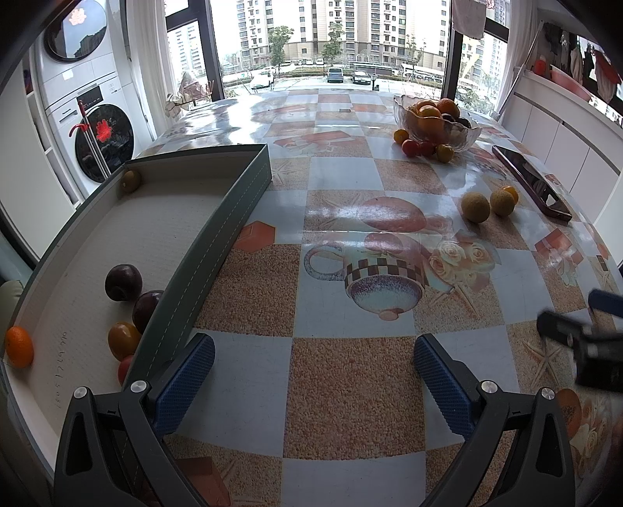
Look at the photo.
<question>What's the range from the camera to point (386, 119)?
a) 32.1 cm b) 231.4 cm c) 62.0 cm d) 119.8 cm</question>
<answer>a</answer>
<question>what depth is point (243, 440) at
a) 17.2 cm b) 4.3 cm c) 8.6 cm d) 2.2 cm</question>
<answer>c</answer>
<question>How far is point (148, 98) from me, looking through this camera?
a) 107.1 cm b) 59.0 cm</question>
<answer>a</answer>
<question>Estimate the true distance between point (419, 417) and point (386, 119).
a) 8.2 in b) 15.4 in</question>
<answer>b</answer>
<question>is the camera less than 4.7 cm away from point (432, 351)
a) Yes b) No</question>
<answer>b</answer>
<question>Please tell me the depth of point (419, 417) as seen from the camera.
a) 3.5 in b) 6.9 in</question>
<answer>a</answer>
